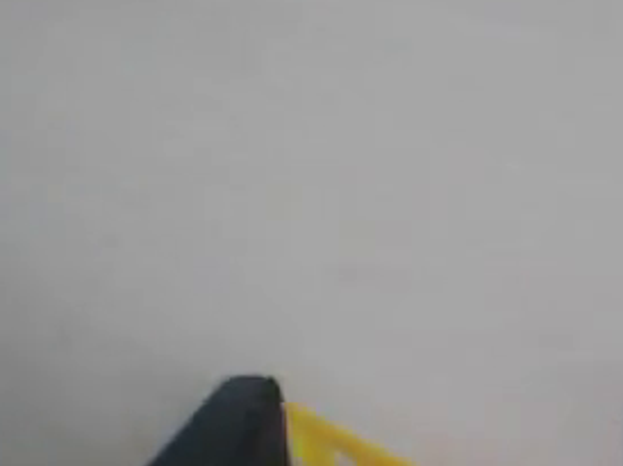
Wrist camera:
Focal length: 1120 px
camera to pixel column 430, row 458 longer than camera to pixel column 328, row 119?
No.

From the viewpoint of this shot, is pixel column 487, row 233 under 50cm away?
Yes.

Camera distance of pixel column 474, row 82 (centimeters)?
34.1

How far away does pixel column 1, row 342 sit from the point where this was shot (centimeters)?
36.2

Looking at this photo, what's the depth of pixel column 487, row 330 (centimeters)?
28.7

From where this photo was taken, how far away is pixel column 71, row 178 (centimeters)?
39.8

